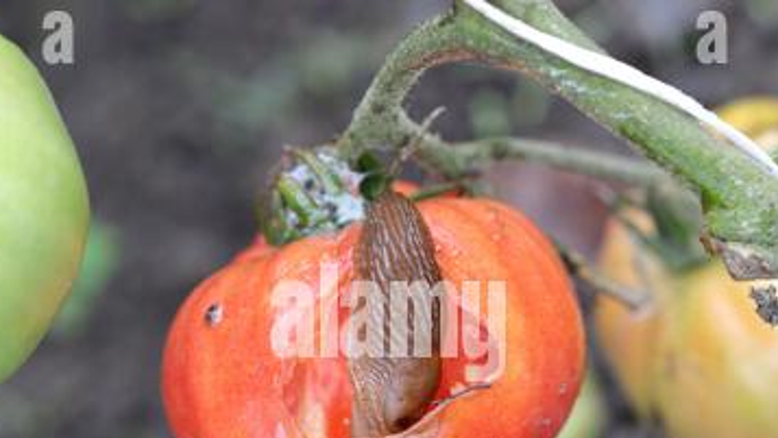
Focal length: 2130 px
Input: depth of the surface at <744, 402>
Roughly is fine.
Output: 48 centimetres
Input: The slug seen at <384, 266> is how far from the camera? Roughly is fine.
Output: 39 centimetres
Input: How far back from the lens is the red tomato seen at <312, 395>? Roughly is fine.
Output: 40 centimetres
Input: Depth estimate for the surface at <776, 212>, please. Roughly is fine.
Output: 36 centimetres
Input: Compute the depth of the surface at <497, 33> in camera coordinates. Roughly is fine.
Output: 38 centimetres
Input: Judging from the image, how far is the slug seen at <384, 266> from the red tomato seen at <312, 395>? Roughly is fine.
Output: 3 centimetres
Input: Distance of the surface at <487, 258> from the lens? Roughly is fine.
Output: 40 centimetres
